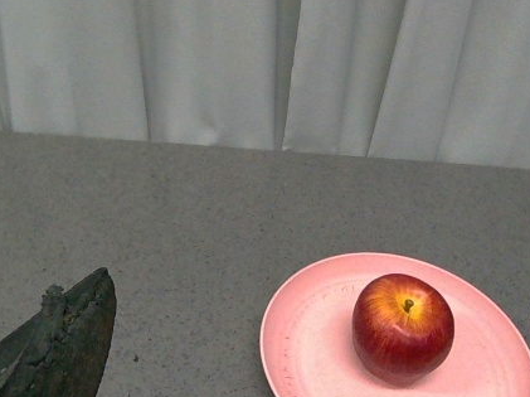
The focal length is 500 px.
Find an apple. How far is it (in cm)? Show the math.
Location: (402, 314)
Edges: (403, 274), (403, 385)
Size in the image = 385 - 274 = 111 px
Real size: about 8.6 cm
Distance = focal length * real size / size in the image = 500 * 8.6 / 111 = 38.7 cm
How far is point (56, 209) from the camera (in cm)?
59.2
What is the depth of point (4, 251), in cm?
52.6
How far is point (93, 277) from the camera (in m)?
0.09
